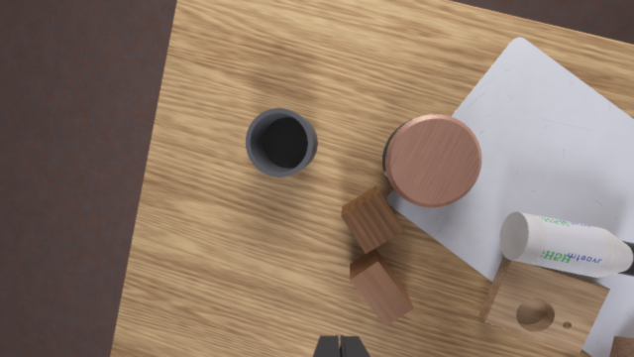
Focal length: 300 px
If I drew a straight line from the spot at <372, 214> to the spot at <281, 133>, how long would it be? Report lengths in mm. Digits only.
123
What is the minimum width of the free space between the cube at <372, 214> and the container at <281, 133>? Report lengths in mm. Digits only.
57
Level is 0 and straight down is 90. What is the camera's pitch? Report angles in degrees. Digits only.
81
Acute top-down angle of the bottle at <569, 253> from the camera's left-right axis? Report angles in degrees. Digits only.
10
